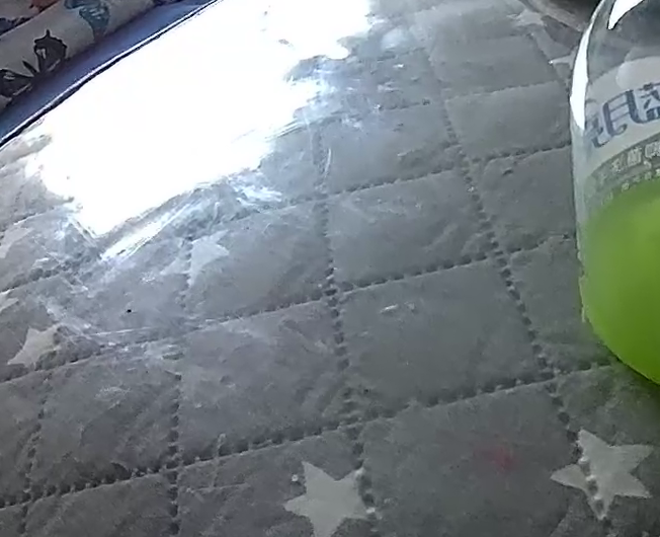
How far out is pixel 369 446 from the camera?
0.624 feet

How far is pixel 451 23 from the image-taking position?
0.38m

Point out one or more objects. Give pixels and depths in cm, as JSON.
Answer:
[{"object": "quilted worktop", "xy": [197, 303], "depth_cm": 25.4}]

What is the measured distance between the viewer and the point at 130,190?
1.069 feet

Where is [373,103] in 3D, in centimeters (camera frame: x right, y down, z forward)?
(1.7, -7.2, 32.6)

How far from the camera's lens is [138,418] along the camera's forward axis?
0.728 feet

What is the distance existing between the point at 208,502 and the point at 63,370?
0.09m

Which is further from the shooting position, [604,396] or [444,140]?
[444,140]

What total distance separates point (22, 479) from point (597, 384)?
174mm

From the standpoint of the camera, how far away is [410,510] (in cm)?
17.3

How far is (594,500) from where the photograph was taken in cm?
16.0

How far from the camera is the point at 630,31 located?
14.3 cm

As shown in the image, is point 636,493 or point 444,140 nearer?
point 636,493

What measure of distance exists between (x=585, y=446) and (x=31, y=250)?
248 mm

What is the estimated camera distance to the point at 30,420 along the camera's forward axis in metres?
0.24

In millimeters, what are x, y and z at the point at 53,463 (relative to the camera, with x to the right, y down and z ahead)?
(-89, 56, 218)

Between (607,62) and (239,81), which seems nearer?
(607,62)
